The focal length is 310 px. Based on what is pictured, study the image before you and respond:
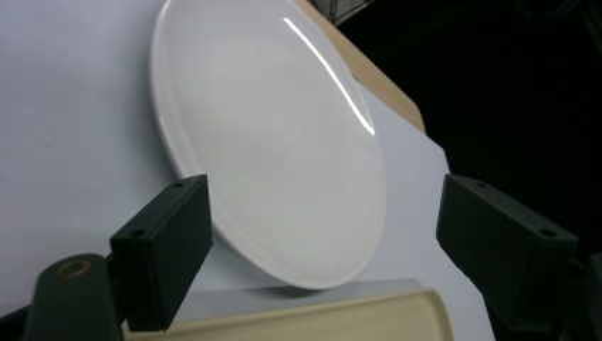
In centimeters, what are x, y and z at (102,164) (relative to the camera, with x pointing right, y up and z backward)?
(-7.6, 0.3, -11.8)

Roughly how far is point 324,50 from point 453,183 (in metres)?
0.205

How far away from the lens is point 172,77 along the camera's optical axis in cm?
15.0

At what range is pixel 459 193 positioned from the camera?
9.1cm

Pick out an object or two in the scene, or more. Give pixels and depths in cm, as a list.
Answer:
- round glossy plate [284,142]: 20.6 cm

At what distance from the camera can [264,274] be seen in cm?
16.2

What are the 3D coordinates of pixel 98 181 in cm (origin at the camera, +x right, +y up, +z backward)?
(-7.6, -0.4, -11.5)

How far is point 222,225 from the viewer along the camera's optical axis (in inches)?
5.42

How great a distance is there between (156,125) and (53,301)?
0.103 meters

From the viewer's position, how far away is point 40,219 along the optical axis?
9.8 centimetres

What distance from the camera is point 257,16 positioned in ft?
0.716

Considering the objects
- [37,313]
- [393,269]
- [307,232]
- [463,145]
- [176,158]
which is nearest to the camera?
[37,313]

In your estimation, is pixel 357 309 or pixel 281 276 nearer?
pixel 281 276

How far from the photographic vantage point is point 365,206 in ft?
0.823

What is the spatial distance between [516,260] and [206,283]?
0.380 feet

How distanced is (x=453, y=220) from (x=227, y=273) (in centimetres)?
10.2

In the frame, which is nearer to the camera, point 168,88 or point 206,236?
point 206,236

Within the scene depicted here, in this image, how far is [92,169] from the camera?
115 mm
